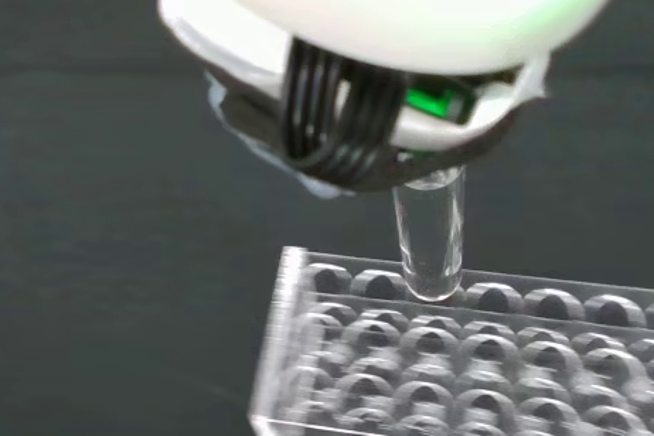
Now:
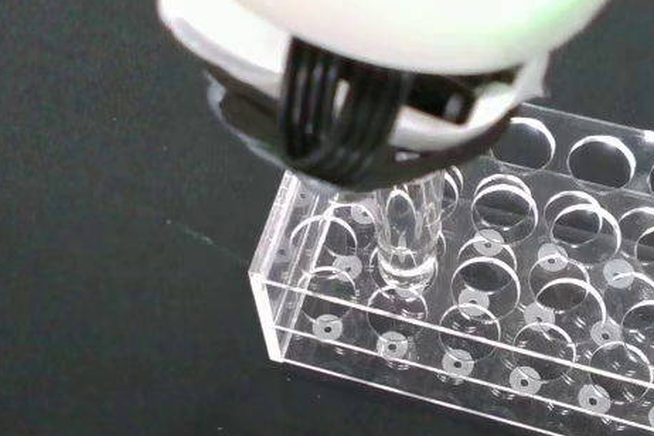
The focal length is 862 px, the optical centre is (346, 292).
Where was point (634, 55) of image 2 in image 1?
[530, 207]
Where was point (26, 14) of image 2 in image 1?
[64, 235]
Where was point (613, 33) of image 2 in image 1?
[512, 192]
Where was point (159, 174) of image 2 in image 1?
[179, 345]
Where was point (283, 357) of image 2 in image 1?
out of view
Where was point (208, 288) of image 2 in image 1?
[226, 428]
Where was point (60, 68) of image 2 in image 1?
[94, 273]
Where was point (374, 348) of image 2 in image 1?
out of view
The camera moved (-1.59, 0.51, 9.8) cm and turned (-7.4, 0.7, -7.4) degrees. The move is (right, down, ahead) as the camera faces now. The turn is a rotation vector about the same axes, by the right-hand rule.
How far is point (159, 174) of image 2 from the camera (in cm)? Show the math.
Match in image 1: (179, 345)
Lens distortion: small
Without the rotation = (179, 345) rotated by (7.4, -0.7, 7.4) degrees = (169, 211)
Disparity in y = 211 - 174 = 37 px
Pixels from centre = 211 - 292 = -81 px
Depth = (focal length · move down - pixels from centre · move ahead) / disparity = (862 · 0.51 - (-81) · 9.8) / 37 = (439.62 - (-793.8)) / 37 = 1233.42 / 37 = 33.3 cm
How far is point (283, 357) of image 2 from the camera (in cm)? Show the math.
Match in image 1: out of view, so can't triangulate
Depth by eye ≈ 30.3 cm
